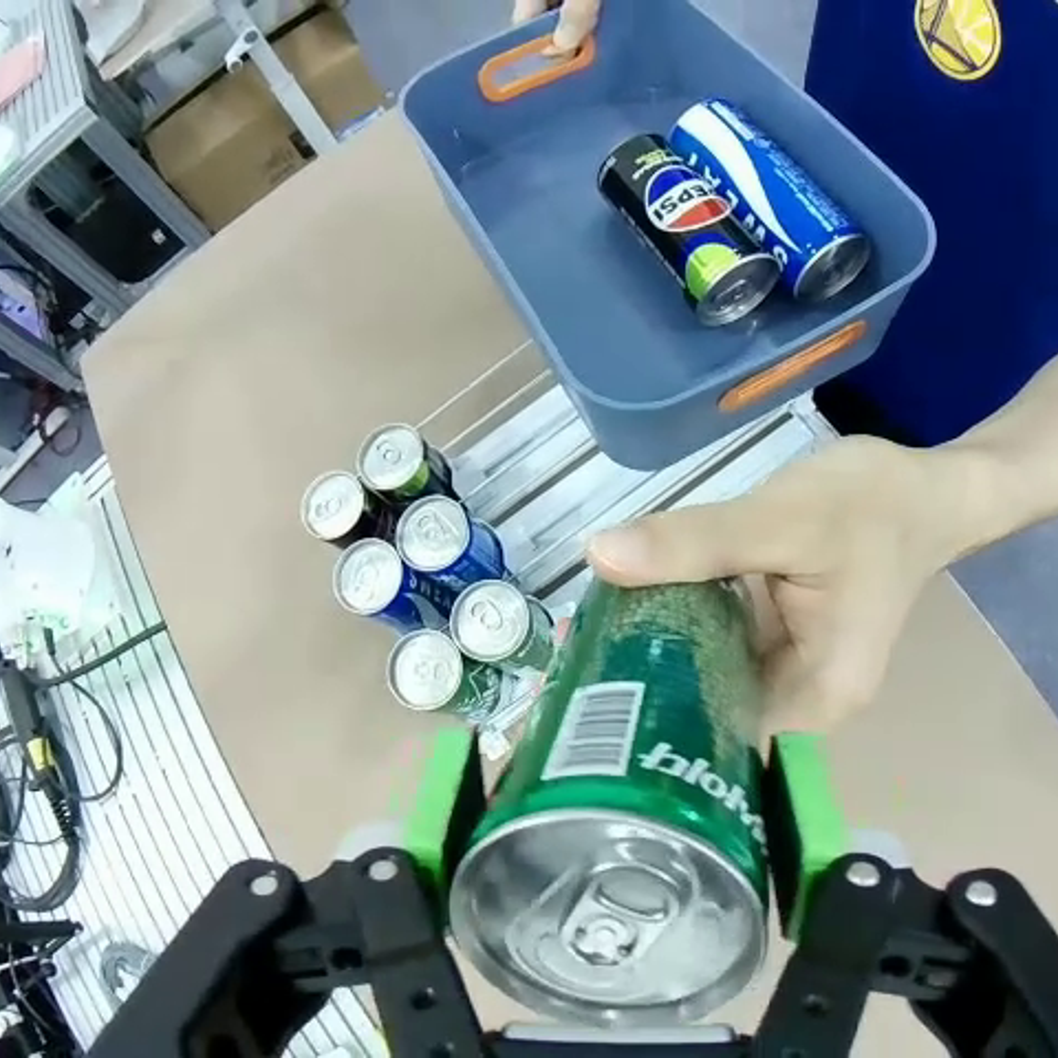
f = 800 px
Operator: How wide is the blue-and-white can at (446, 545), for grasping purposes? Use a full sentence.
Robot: Measured across, the blue-and-white can at (446, 545) comes to 4.8 centimeters.
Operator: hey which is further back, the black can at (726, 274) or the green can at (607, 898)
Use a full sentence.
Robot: As for the black can at (726, 274) and the green can at (607, 898), the farther away is the black can.
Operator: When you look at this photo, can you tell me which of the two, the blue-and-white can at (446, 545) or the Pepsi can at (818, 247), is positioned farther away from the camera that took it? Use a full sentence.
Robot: As for the blue-and-white can at (446, 545) and the Pepsi can at (818, 247), the farther away is the blue-and-white can.
